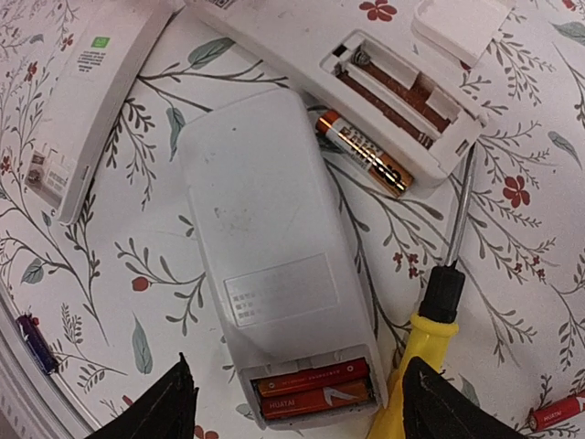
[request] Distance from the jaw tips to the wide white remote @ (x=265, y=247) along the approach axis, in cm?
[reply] 3.0 cm
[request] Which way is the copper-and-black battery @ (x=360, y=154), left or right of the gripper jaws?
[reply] right
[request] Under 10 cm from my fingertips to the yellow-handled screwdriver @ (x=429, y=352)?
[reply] yep
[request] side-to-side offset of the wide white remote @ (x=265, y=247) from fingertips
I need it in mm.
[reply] 11 mm left
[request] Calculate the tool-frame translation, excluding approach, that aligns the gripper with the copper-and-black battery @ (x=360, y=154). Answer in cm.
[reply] 2.3 cm right / 6.1 cm up
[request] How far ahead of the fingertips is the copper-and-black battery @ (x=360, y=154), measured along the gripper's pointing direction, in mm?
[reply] 49 mm
